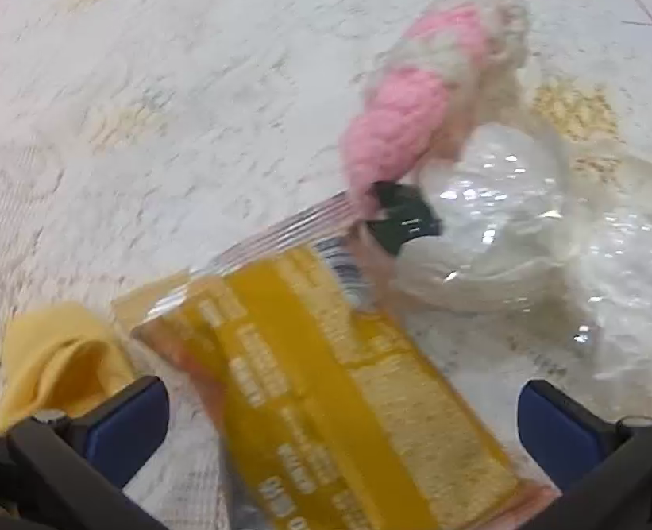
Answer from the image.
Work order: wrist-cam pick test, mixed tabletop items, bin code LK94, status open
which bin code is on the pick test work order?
The bin code on the work order is LK94.
How far does the point near <418, 97> lie from the point of view of this shot, in meters? Return JSON.
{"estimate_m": 0.162}
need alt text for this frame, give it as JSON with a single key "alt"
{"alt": "Gripper fingers near a yellow packet on a white textured surface, with clear plastic, a pink and white braided item and yellow fabric around it"}
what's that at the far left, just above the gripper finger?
a crumpled yellow cloth
If I'm looking through this camera, how far away is the yellow snack packet near <355, 408>, in meters? Return JSON.
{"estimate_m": 0.147}
Depth to the spot at <86, 101>, please. In meters, please. Return JSON.
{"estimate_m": 0.296}
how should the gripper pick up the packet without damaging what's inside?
Close slowly with light force and lift it gently, since the contents could get crushed.
